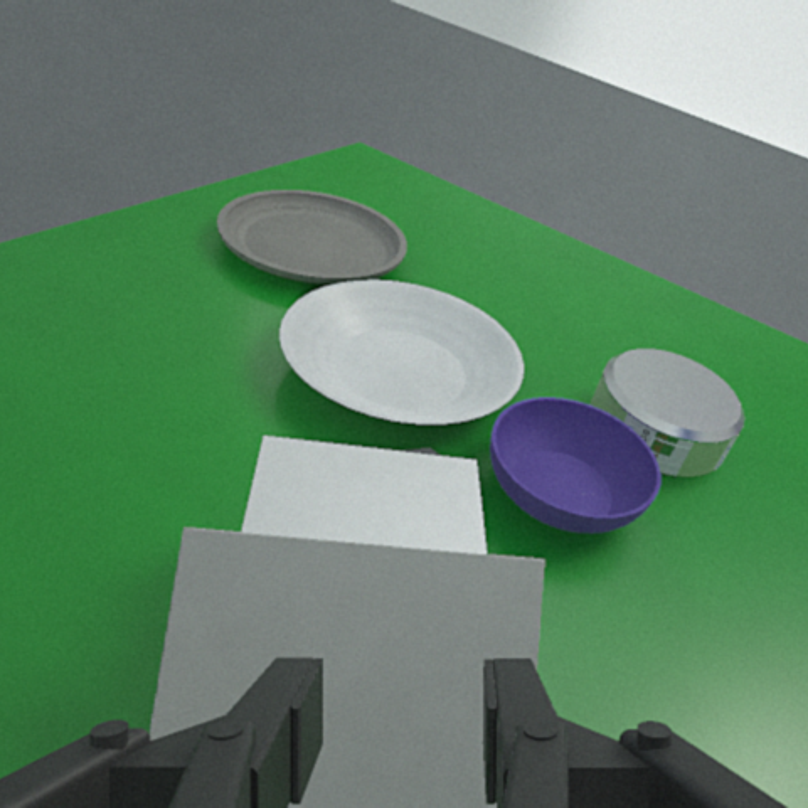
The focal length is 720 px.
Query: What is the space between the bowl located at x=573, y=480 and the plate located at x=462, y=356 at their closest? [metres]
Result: 0.006
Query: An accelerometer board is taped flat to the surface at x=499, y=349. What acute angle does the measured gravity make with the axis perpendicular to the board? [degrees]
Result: 33
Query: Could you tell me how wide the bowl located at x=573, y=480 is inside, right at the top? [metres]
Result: 0.085
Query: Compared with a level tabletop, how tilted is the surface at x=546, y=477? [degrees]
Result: 0
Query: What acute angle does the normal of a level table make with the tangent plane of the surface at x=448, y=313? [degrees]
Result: 57
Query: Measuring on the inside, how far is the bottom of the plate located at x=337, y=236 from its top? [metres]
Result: 0.011
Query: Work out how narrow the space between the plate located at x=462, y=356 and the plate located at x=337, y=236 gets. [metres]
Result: 0.017
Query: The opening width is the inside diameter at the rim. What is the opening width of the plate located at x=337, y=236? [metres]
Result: 0.122
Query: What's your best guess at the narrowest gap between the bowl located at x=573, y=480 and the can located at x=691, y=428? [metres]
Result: 0.005
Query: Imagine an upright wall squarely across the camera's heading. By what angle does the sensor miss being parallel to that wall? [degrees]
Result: 38
